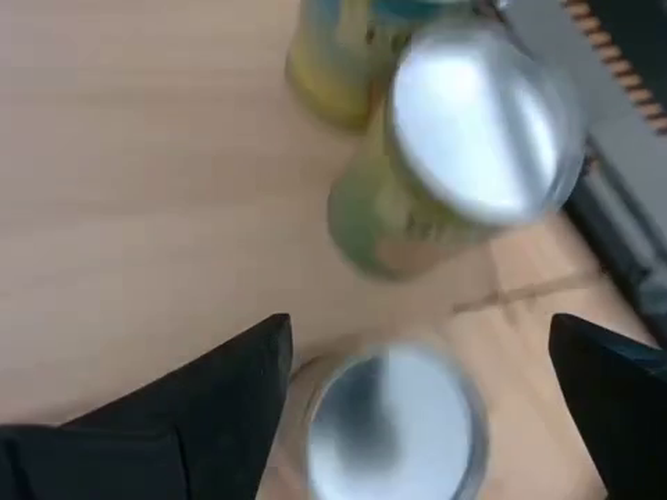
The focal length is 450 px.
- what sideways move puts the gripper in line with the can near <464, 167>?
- 1.4 centimetres to the right
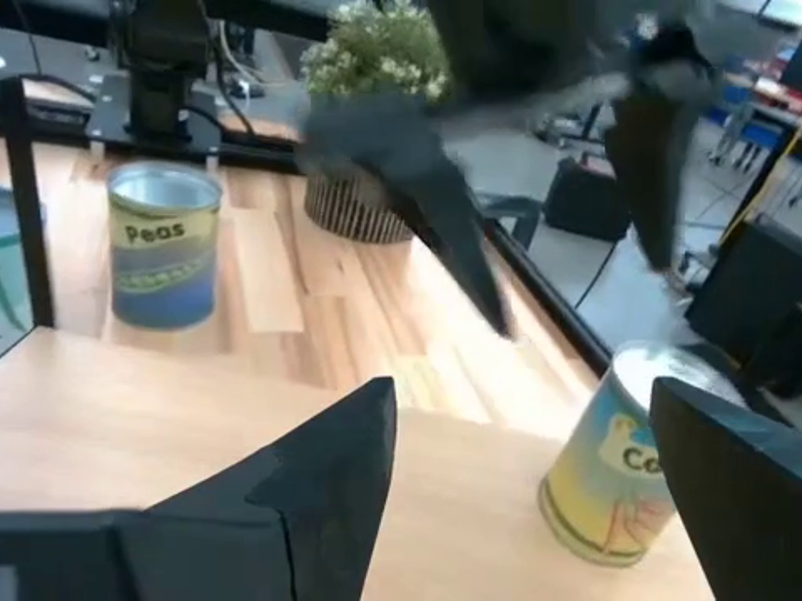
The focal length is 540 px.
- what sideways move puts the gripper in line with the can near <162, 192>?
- 22.3 centimetres to the left
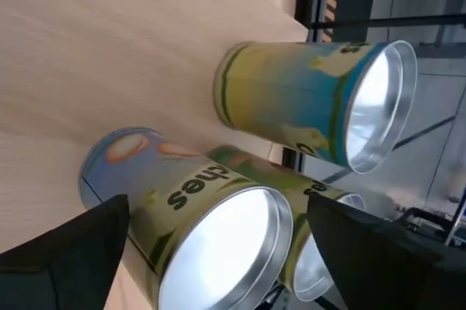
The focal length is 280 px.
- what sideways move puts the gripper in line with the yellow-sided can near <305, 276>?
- 5.4 centimetres to the right
